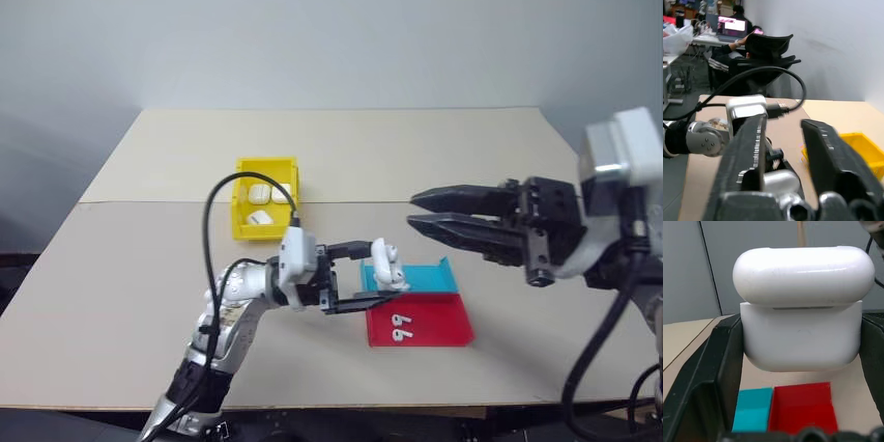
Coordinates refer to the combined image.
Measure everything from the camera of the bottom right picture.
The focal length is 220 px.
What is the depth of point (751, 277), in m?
0.07
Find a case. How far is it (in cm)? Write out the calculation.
Location: (803, 311)
Endpoints: (803, 247), (805, 371)
Apparent size = sqrt((805 - 803)^2 + (371 - 247)^2) = 124 px
Physical size: about 4.9 cm
Distance from the camera = focal length * physical size / apparent size = 220 * 4.9 / 124 = 8.7 cm
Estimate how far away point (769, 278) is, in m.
0.07
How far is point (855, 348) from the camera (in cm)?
8.8
